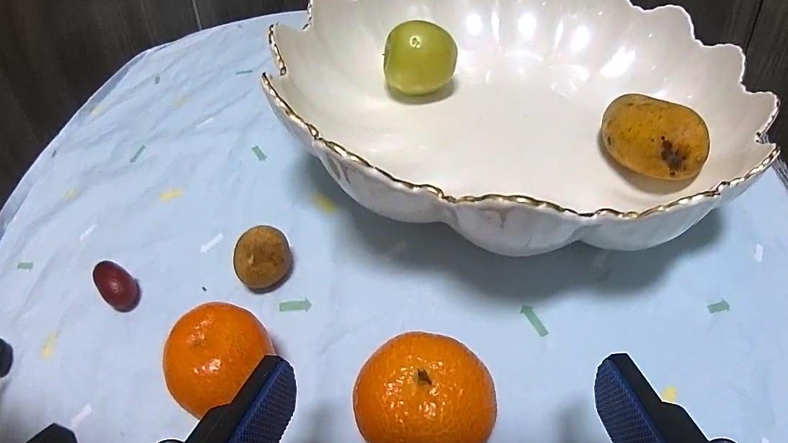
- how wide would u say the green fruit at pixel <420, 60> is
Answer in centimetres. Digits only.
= 4.4
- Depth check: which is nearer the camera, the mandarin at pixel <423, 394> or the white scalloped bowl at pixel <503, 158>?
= mandarin
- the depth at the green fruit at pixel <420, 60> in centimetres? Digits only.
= 25.2
